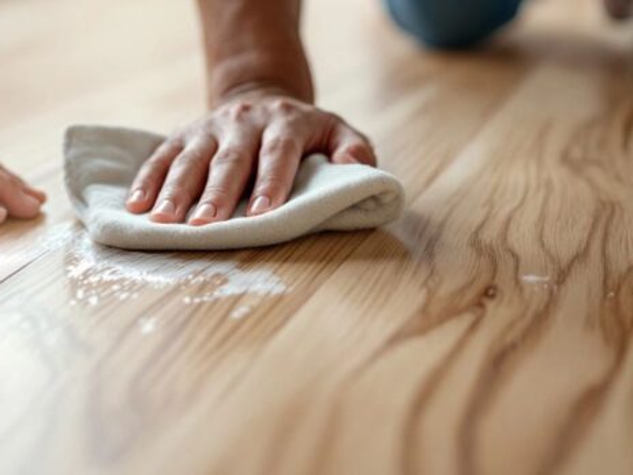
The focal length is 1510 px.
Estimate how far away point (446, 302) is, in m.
0.829
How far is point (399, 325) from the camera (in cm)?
80.8
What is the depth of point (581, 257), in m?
0.873
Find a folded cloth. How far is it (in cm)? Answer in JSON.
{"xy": [288, 221], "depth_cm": 88.4}
